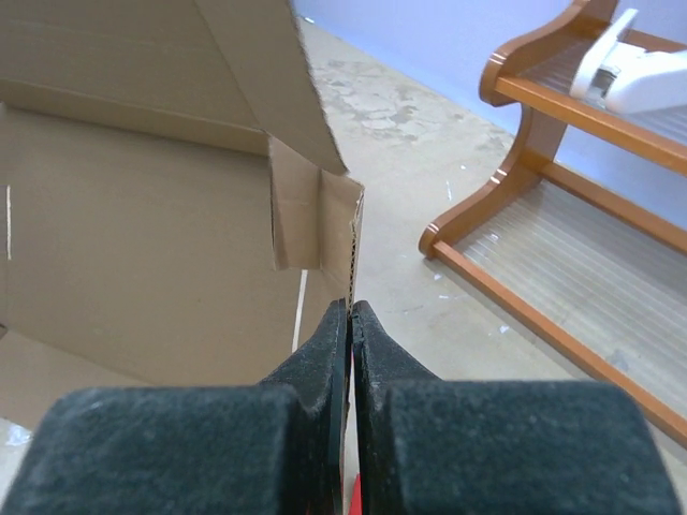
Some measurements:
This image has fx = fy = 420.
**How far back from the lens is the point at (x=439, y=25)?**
21.9 in.

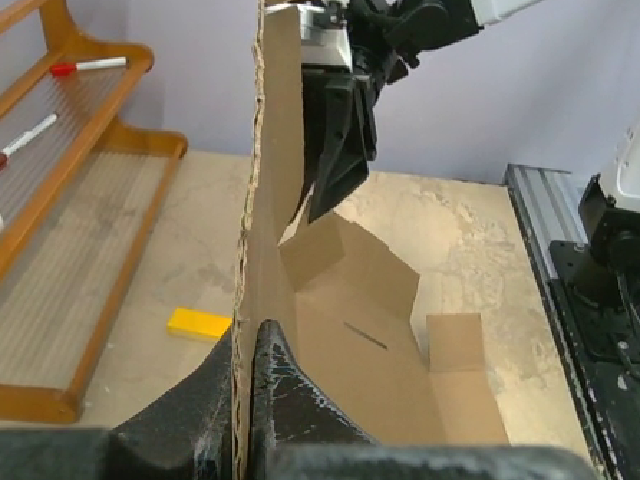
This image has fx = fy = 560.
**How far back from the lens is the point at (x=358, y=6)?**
19.1 in.

